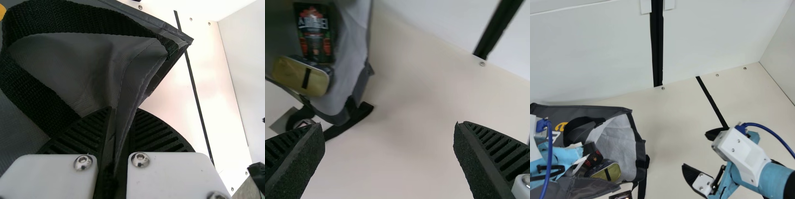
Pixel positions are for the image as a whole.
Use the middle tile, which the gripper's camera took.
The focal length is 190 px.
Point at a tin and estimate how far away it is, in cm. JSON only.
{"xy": [301, 76], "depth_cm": 36.2}
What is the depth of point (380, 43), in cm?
49.4
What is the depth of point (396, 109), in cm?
40.6
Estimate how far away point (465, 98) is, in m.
0.433
